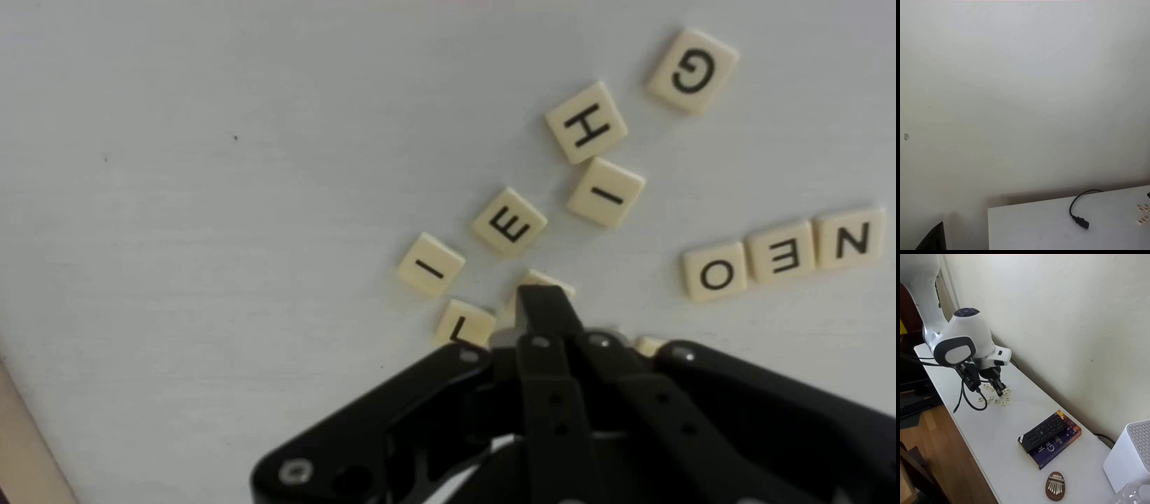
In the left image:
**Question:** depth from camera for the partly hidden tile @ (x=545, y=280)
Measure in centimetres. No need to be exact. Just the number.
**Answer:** 18

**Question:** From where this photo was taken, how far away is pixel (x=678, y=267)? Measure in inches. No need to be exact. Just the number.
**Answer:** 7

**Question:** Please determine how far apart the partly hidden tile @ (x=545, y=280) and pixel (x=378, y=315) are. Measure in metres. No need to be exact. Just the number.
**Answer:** 0.06

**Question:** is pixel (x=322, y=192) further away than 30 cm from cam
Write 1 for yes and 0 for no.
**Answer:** 0

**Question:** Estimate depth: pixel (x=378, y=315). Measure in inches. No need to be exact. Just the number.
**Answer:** 8

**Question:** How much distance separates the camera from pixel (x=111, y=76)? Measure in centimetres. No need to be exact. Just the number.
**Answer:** 16

